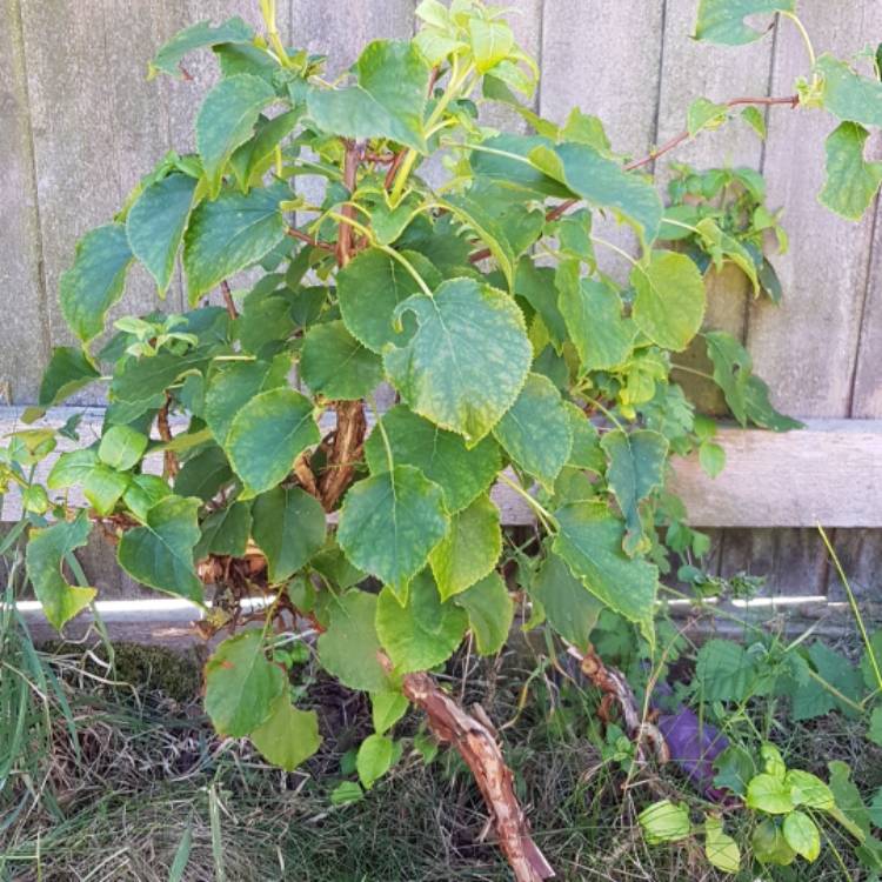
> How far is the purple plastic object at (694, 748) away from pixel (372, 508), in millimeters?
531 mm
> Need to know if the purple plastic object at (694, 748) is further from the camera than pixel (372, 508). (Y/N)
Y
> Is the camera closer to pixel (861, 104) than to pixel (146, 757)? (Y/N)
Y
